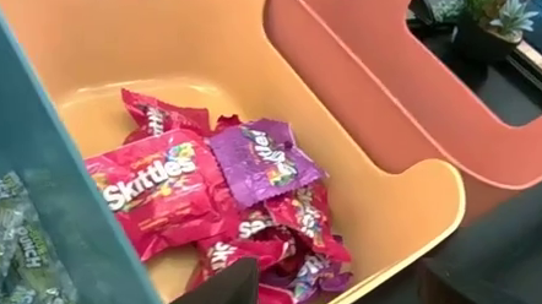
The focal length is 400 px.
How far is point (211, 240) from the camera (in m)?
0.248
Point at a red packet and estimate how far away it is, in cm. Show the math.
Pixel: (157, 178)
Opposite edges: (144, 139), (181, 244)
Apparent size = √((181 - 144)² + (244 - 139)²) = 111 px
True size ≈ 7.5 cm
Depth = focal length · true size / apparent size = 400 · 7.5 / 111 = 27.0 cm
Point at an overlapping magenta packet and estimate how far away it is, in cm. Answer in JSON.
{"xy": [266, 166], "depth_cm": 26.9}
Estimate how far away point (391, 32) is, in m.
0.401
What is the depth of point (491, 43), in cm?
58.0
